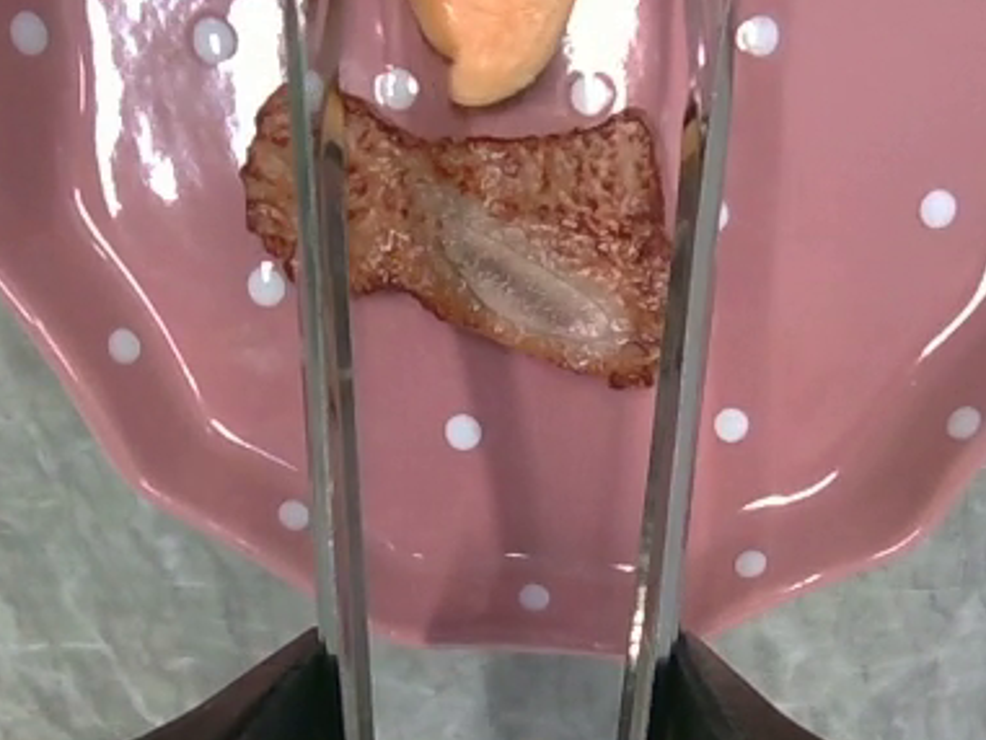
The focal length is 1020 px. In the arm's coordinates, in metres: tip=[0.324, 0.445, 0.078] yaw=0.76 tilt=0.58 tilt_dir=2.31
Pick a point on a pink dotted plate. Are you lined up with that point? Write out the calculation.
Pink dotted plate: at (956, 71)
Going straight down, the gripper lands at: (504, 547)
Gap right in the image ≈ 0.078 m
Gap up in the image ≈ 0.085 m
Image right, in the arm's axes = (cos(yaw), sin(yaw)) = (cos(0.76), sin(0.76)) = (0.725, 0.689)
Image up, in the arm's axes = (-sin(yaw), cos(yaw)) = (-0.689, 0.725)
Move = gap right × image right + gap up × image up = 0.078 × (0.725, 0.689) + 0.085 × (-0.689, 0.725) = (-0.002, 0.115) m
Goal = tip + move = (0.324, 0.445) + (-0.002, 0.115) = (0.322, 0.560) m
Length of the move = √((-0.002)² + 0.115²) = 0.115 m
Lined up (within 0.02 m)? 0.115 ≥ 0.02, so no
